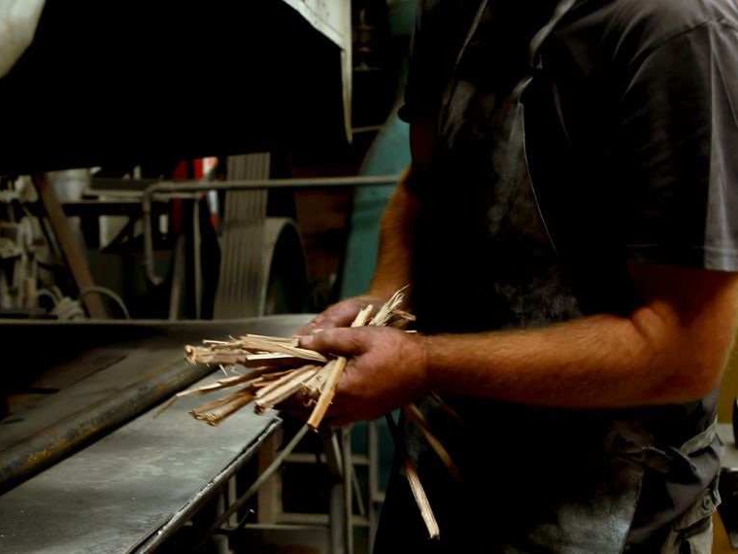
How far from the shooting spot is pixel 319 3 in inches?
79.1

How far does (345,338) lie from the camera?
125 centimetres

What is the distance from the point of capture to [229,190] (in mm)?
4542

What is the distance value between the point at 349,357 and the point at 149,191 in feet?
12.1

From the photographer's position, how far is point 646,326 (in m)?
1.21

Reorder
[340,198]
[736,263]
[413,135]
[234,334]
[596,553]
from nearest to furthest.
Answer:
[736,263]
[596,553]
[413,135]
[234,334]
[340,198]

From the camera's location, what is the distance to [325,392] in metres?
1.16

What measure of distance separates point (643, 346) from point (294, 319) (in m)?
2.18

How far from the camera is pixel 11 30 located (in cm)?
98

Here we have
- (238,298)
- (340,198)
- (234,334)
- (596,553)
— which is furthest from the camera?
(340,198)

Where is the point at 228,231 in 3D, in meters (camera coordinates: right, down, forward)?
(-0.94, -0.30, 4.88)

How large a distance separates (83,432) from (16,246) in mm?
4477

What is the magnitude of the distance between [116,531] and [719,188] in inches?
44.5

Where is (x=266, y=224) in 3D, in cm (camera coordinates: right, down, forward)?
(-70, -36, 502)

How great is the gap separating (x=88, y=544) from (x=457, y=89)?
1.14m

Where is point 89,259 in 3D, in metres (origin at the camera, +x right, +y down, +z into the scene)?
(-3.00, -0.19, 7.76)

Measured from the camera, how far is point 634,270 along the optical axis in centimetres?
123

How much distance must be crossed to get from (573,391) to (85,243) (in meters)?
7.43

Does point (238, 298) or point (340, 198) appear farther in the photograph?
point (340, 198)

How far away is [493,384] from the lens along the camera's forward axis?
4.18 ft

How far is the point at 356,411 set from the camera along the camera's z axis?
1245mm

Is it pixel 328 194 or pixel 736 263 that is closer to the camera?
pixel 736 263

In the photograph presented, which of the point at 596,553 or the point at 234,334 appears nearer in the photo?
the point at 596,553
